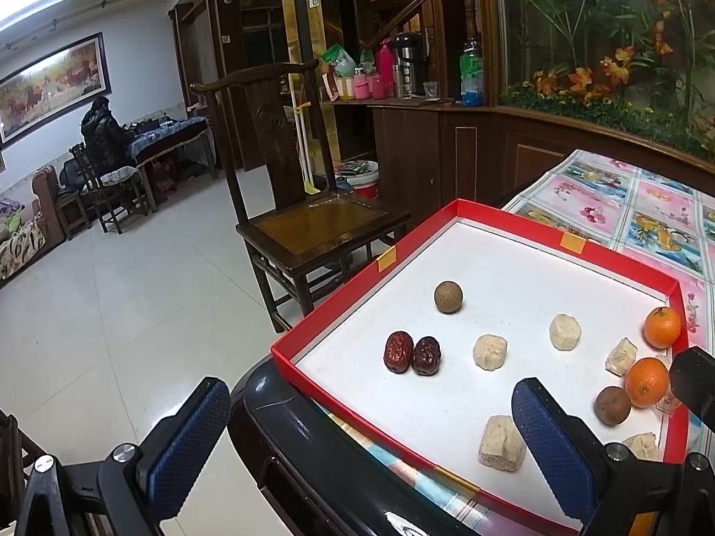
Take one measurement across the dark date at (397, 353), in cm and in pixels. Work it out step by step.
Actual span ≈ 2.7 cm
Opposite edges: (394, 372), (402, 331)
Span in the image = √((402 − 394)² + (372 − 331)²) = 42 px
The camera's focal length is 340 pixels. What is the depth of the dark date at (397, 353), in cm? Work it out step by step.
Distance from the camera = focal length × actual span / span in the image = 340 × 2.7 / 42 = 21.9 cm
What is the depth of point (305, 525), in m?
0.157
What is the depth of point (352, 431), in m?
0.193
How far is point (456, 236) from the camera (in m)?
0.346
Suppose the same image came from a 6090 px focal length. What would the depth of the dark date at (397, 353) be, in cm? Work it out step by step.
Distance from the camera = focal length × actual span / span in the image = 6090 × 2.7 / 42 = 391.5 cm
